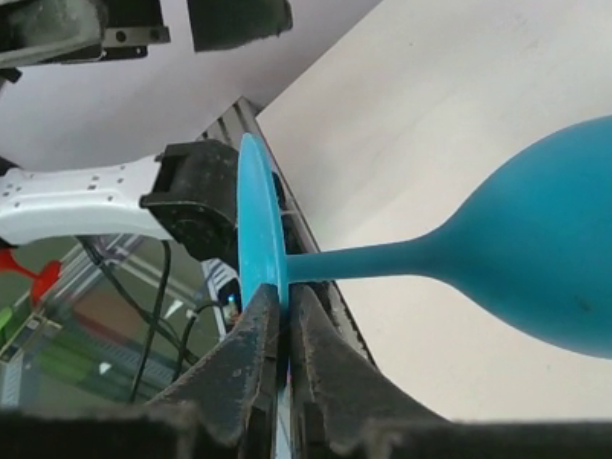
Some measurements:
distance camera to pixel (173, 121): 82.0 centimetres
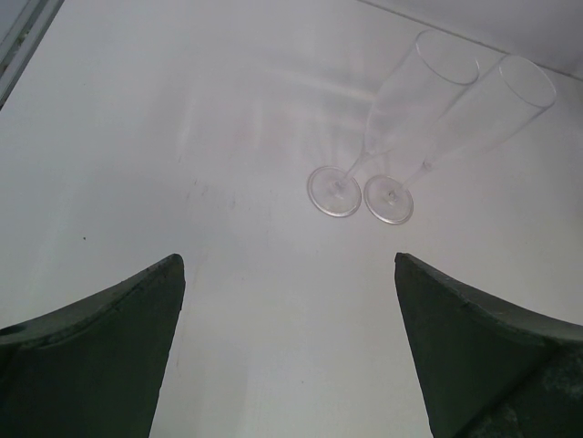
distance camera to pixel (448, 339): 9.9 centimetres
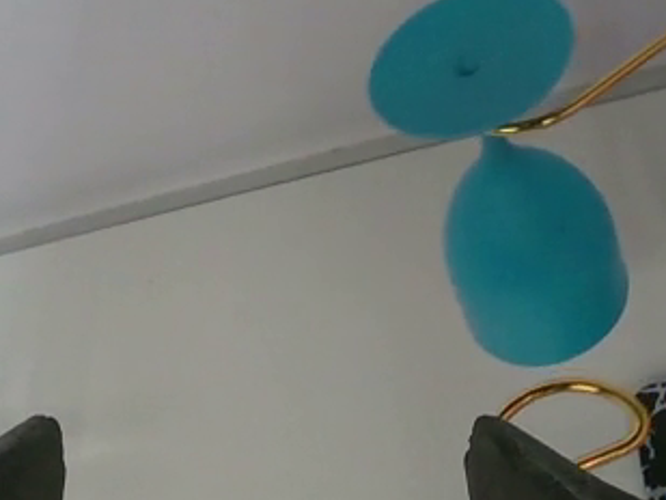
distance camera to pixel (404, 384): 58.0 centimetres
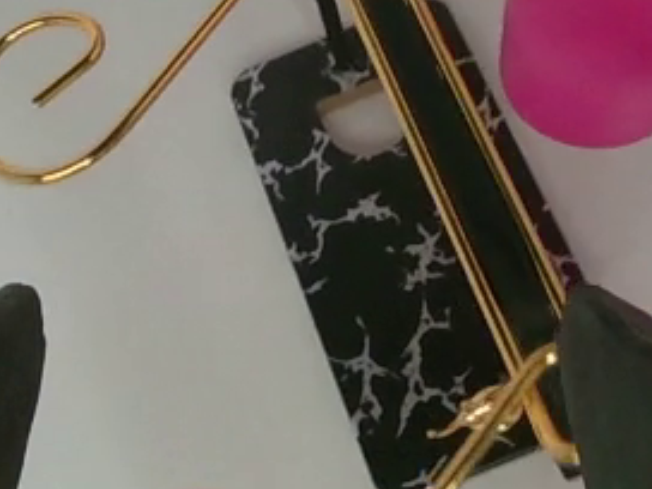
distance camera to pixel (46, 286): 55.7 centimetres
